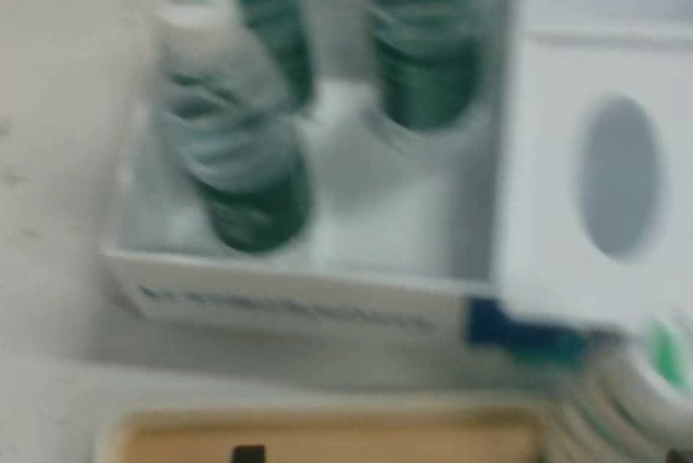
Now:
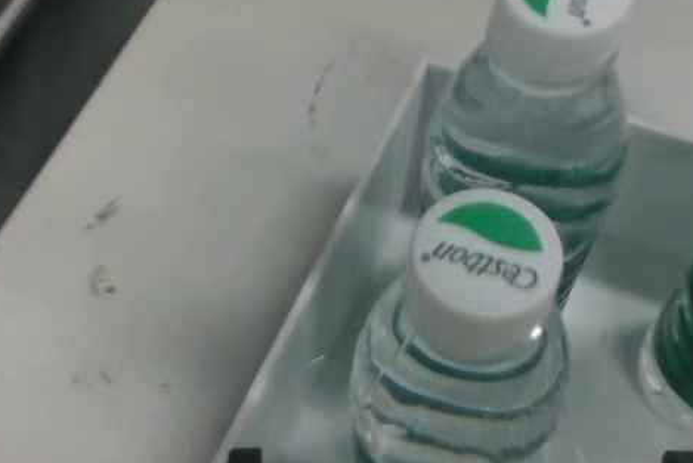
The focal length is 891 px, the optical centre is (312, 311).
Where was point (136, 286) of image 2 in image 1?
[35, 170]
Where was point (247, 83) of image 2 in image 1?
[78, 16]
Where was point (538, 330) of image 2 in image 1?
[237, 36]
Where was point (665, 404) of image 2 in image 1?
[403, 141]
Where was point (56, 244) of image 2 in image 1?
out of view
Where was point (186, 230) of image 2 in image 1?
[60, 124]
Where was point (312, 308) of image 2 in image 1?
[150, 126]
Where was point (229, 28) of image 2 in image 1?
out of view
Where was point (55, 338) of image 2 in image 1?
out of view
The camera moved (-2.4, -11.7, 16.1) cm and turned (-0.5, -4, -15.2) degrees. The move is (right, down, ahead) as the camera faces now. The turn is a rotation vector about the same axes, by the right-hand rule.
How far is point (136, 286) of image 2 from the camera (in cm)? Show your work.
Match in image 1: (35, 170)
Lens distortion: small
With the camera's turn undone = (35, 170) rotated by (0.5, 4, 15.2) degrees = (147, 106)
Parallax in y = 106 - 286 = -180 px
Pixels from centre = 106 - 311 = -205 px
Depth = (focal length · move down - pixels from centre · move ahead) / parallax = (891 · (-11.7) - (-205) · 16.1) / (-180) = (-10424.7 - (-3300.5)) / (-180) = -7124.2 / (-180) = 39.6 cm
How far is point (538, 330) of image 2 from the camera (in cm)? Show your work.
Match in image 1: (237, 36)
Lens distortion: small
With the camera's turn undone = (237, 36) rotated by (0.5, 4, 15.2) degrees = (374, 26)
Parallax in y = 26 - 330 = -304 px
Pixels from centre = 26 - 311 = -285 px
Depth = (focal length · move down - pixels from centre · move ahead) / parallax = (891 · (-11.7) - (-285) · 16.1) / (-304) = (-10424.7 - (-4588.5)) / (-304) = -5836.2 / (-304) = 19.2 cm
